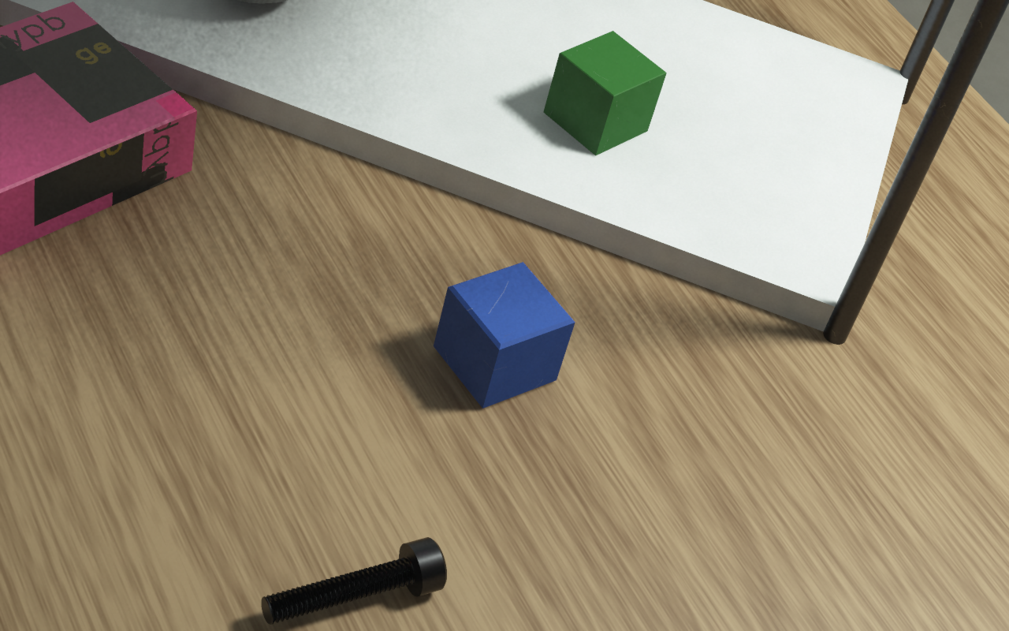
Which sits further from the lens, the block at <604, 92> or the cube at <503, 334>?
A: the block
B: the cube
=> A
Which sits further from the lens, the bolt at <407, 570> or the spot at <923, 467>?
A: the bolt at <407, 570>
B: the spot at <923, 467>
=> B
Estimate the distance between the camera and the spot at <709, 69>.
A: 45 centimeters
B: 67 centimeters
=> B
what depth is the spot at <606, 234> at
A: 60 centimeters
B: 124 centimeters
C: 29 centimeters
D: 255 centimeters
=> A
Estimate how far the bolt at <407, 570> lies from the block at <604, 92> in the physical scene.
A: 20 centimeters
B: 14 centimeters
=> A
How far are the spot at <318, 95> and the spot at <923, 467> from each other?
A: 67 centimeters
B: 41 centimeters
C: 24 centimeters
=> C
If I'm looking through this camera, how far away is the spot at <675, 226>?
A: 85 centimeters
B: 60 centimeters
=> B
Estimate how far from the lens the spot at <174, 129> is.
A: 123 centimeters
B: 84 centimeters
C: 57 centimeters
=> C
